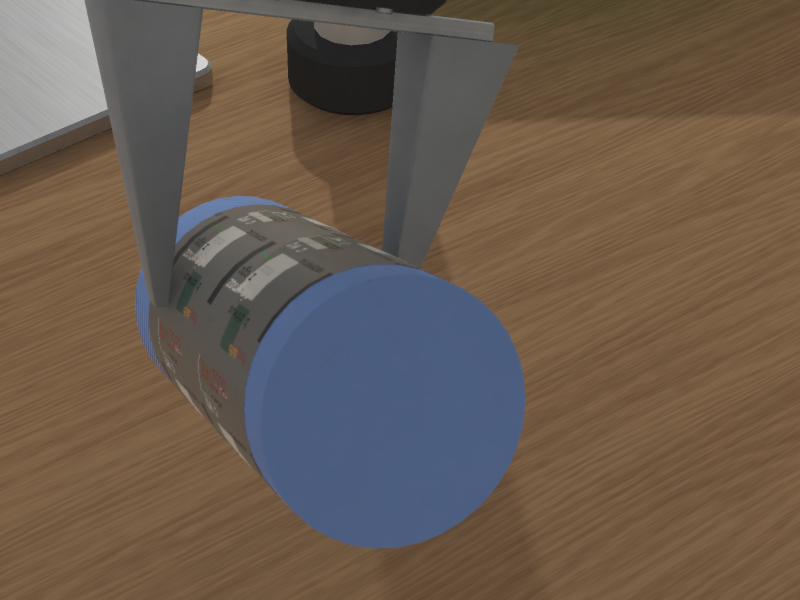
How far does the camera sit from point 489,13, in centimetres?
90.4 cm
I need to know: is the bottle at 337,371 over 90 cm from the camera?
no
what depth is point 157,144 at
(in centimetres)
46.5 cm
